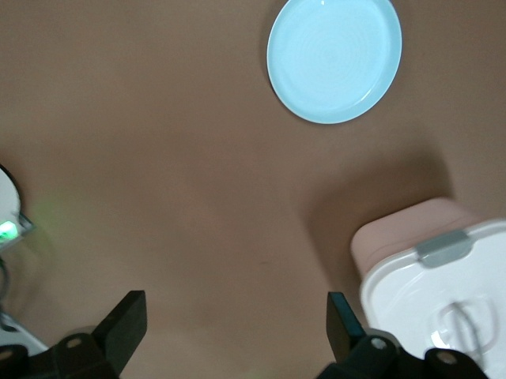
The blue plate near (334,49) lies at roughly 0.43 m from the camera.
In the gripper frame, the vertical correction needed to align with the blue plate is 0.24 m up.
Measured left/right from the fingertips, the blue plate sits 0.12 m to the right.
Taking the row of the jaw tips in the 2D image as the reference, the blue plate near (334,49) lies above it.
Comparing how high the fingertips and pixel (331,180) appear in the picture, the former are lower.
